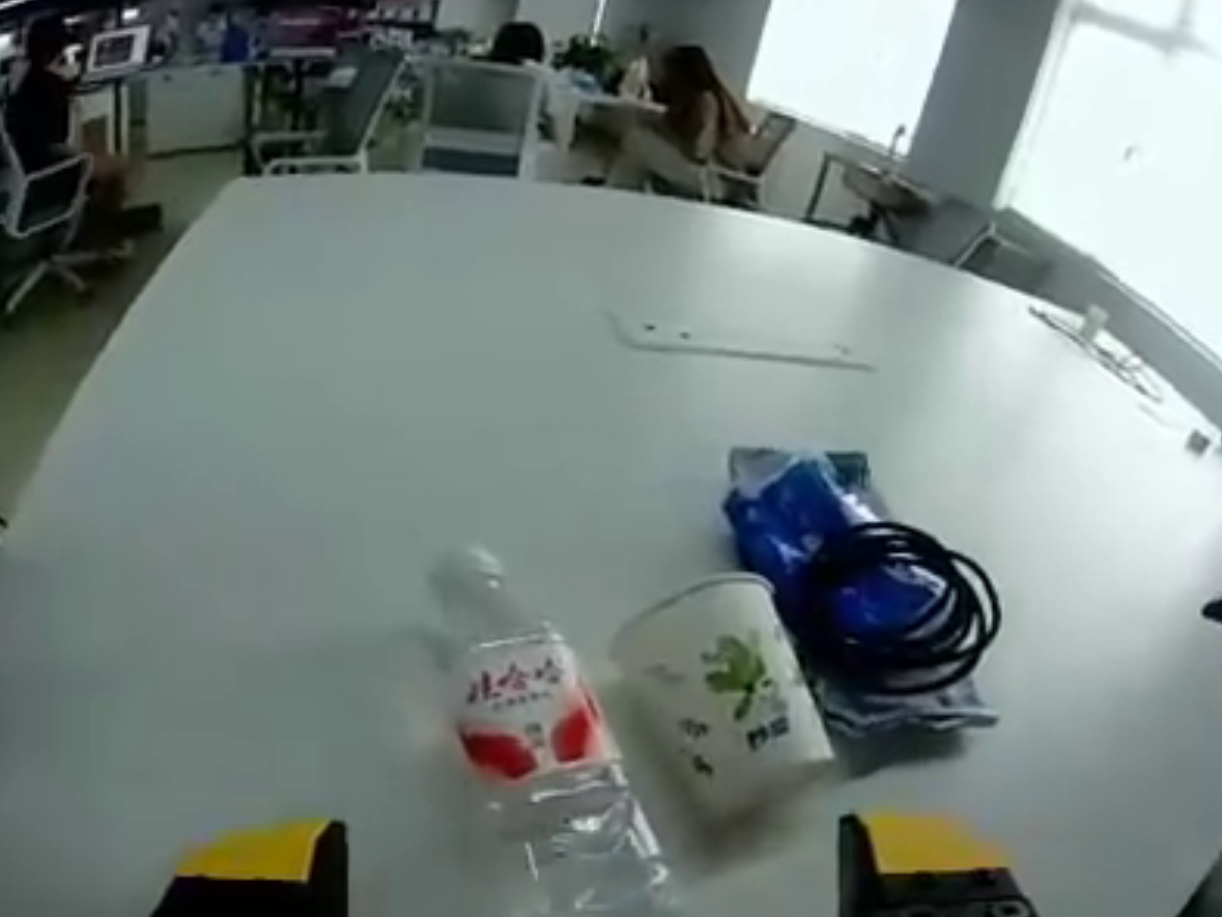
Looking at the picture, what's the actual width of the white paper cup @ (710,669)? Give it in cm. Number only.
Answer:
6.0
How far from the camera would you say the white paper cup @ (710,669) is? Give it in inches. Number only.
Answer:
9.1
